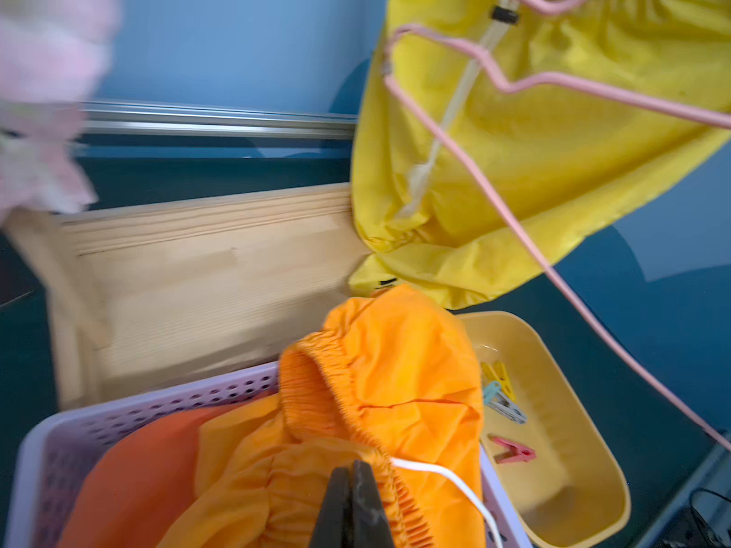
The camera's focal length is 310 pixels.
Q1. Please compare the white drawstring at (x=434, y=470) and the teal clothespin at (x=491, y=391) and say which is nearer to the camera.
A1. That would be the white drawstring.

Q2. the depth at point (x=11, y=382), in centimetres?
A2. Approximately 25.4 cm.

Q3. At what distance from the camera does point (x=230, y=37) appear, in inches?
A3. Its depth is about 17.2 in.

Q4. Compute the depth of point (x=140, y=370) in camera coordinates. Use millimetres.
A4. Somewhere near 290 mm.

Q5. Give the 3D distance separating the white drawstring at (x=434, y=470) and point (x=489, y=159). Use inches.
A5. Around 10.8 in, point to point.

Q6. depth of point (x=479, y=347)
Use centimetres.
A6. About 45.7 cm.

